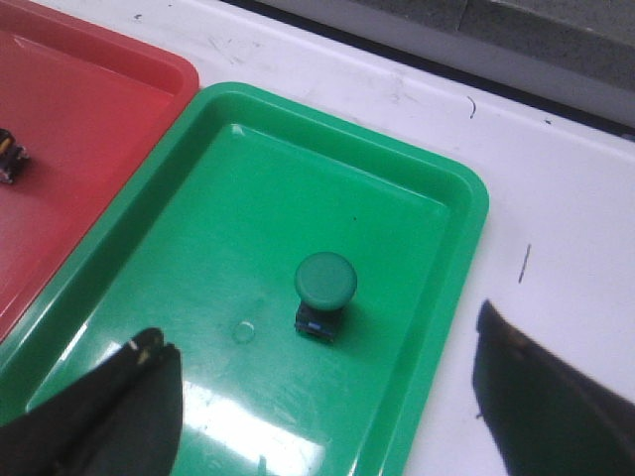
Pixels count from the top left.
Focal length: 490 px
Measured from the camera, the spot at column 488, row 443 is 32.5 cm away.
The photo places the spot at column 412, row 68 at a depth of 49.6 cm.
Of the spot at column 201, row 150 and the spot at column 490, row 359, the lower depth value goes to the spot at column 490, row 359.
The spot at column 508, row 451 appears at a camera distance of 9.8 cm.
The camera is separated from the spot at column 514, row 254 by 39.6 cm.
